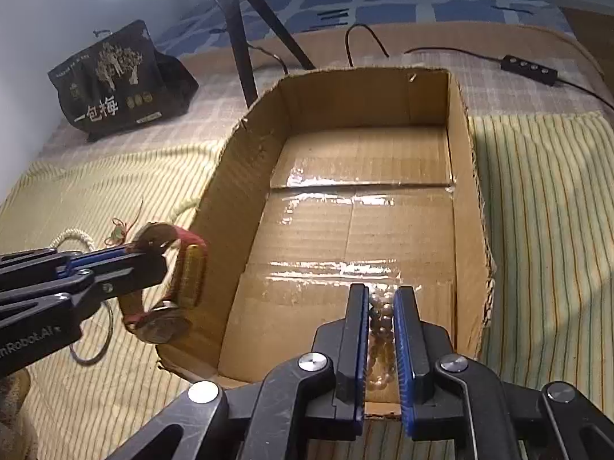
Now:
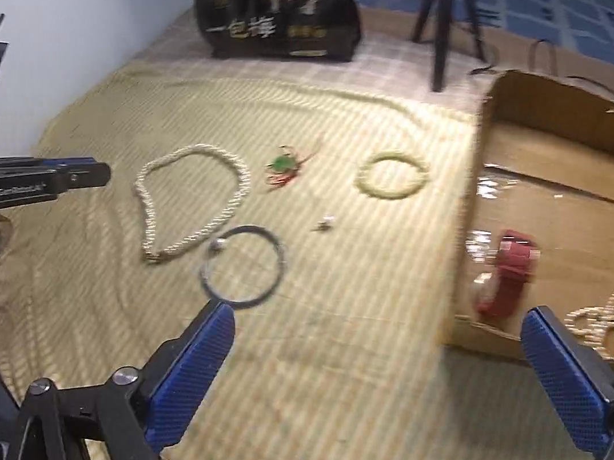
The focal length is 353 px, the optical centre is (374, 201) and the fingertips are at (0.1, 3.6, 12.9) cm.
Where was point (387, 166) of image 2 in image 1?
[188, 215]
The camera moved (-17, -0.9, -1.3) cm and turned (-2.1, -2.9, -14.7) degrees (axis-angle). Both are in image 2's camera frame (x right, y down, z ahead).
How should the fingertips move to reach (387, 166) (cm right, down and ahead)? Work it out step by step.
In image 1: (188, 215)
Lens distortion: too large to triangulate
Depth ≈ 32.4 cm
Right of the camera = (x − centre x) × depth / focal length = (387 − 374) × 32.4 / 353 = 1.2 cm
Down from the camera = (y − centre y) × depth / focal length = (166 − 201) × 32.4 / 353 = -3.2 cm
From the fingertips = (right, down, depth) − fingertips = (1.2, -3.2, 32.4) − (0.1, 3.6, 12.9) = (1.1, -6.8, 19.5) cm
Would closing now pinch that exact spot? no
